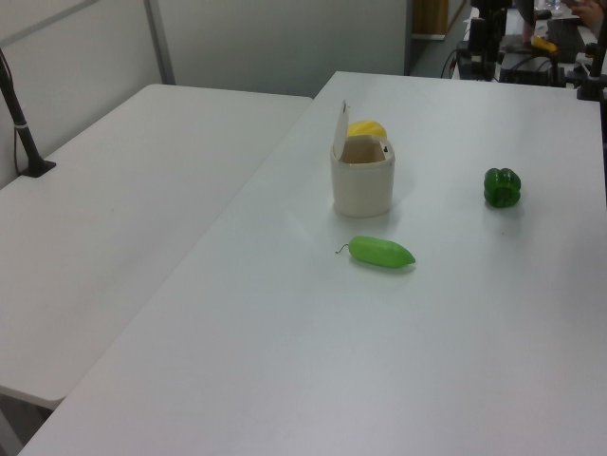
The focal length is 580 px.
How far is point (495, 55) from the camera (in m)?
1.146
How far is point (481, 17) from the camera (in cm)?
105.1
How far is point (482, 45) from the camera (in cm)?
103.8
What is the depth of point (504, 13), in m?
1.115
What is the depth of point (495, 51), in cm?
114.3
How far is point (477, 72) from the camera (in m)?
1.083
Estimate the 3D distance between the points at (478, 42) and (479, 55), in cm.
2.9
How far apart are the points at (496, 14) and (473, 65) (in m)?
0.100
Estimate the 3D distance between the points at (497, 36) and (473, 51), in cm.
11.0
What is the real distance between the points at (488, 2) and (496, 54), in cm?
13.8
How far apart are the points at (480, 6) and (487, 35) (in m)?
0.056
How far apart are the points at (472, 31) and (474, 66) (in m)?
0.068
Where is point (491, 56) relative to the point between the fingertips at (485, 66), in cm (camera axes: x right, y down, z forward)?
2.1, -2.8, 2.6
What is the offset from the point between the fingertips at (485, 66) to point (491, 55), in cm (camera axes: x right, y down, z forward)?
2.1, -3.0, 2.5
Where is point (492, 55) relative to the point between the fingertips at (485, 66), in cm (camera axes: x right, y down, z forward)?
2.3, -2.9, 2.4
